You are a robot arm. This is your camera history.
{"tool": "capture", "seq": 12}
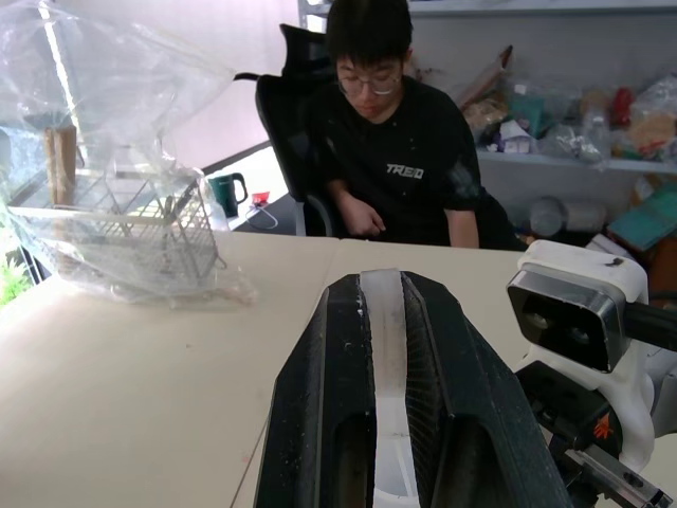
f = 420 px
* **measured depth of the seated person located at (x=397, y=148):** 97.3 cm
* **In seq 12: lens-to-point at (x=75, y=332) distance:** 47.4 cm
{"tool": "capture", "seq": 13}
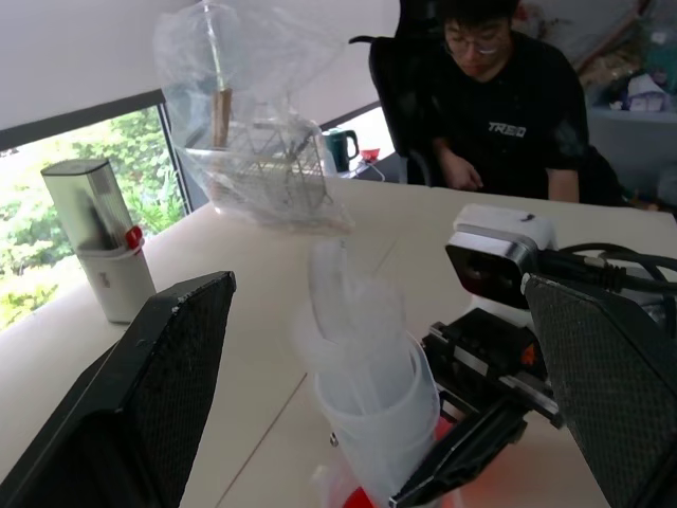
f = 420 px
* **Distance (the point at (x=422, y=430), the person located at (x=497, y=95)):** 99.3 cm
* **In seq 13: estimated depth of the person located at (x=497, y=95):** 99.1 cm
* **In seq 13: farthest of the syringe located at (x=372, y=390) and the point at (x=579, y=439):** The syringe located at (x=372, y=390)
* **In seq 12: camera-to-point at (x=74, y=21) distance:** 37.2 cm
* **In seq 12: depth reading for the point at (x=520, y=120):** 142.3 cm
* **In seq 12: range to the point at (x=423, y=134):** 96.0 cm
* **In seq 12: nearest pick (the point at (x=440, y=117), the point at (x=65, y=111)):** The point at (x=65, y=111)
